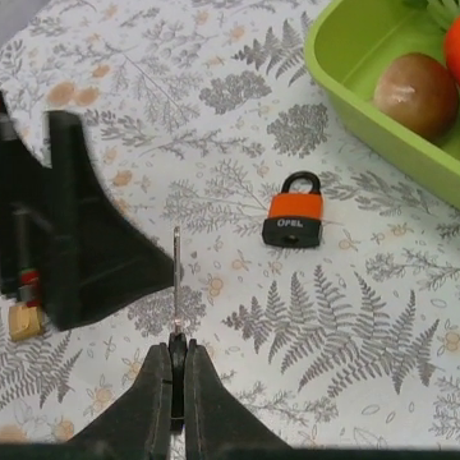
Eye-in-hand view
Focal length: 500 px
Would the padlock make it through a 2 cm-wide passage? Return a boolean.
Answer: false
For this image, determine the depth of the padlock. Use centimetres. Tell me briefly.
Answer: Maybe 39.6 cm.
